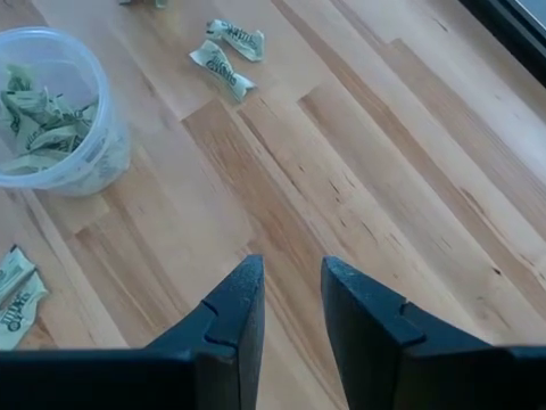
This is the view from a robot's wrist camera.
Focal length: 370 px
1. How far should the end effector advance along its axis to be level with the green-and-white packet at (11,322)? Answer in inches. Roughly is fine. Spell it out.
five inches
2. How should I move — left/right, up/down — so the gripper aims at the green-and-white packet at (11,322)? Answer in inches. Roughly is fine. Spell it out.
left eight inches, down five inches
3. Give the horizontal offset in the image from the fingertips to the twisted packet at (208,56). Answer in inches. Roughly is fine. Spell it out.
left two inches
4. How far does the hand have to reach forward to get level with the twisted packet at (208,56)? Answer in inches. Roughly is fine. Spell it out.
ten inches
